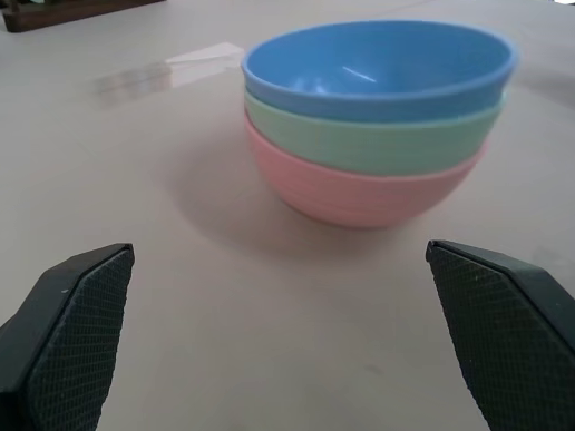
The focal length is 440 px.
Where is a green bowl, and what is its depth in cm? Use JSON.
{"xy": [371, 134], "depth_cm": 18.4}
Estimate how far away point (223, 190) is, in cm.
27.8
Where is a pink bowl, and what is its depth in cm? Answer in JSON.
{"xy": [362, 183], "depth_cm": 19.9}
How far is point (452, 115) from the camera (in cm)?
18.2
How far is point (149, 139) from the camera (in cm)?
32.9
